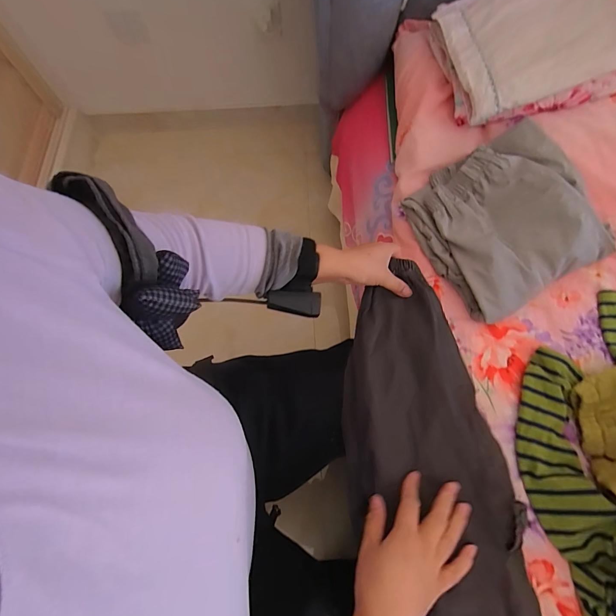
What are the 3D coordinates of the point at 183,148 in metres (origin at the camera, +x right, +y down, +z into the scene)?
(-0.498, -0.639, 1.362)

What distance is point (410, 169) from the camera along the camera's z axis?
0.600 metres

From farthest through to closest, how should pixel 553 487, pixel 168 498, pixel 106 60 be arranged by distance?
pixel 106 60
pixel 553 487
pixel 168 498

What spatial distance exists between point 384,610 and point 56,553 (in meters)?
0.286

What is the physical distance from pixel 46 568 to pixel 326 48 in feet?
2.703

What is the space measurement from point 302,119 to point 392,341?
1039 millimetres

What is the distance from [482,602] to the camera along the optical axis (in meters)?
0.347

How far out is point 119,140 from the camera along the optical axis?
4.378ft

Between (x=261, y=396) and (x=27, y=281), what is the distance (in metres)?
0.346

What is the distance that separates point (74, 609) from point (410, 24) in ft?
2.908

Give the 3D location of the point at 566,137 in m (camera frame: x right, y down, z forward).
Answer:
(0.410, -0.270, 0.537)

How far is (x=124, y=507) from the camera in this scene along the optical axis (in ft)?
0.555

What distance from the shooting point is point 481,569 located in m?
0.359

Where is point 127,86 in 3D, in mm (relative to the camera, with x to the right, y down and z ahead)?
(-705, -864, 1333)

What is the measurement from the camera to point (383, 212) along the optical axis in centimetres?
65.9

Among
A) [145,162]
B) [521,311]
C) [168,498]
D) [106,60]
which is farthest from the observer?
[145,162]

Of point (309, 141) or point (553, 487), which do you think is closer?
point (553, 487)

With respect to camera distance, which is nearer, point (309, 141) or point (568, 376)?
point (568, 376)

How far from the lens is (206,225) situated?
0.381m

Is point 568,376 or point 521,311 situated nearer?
point 568,376

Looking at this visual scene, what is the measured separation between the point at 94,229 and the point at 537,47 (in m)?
0.664

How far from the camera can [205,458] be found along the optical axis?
8.71 inches

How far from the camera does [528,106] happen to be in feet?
1.784
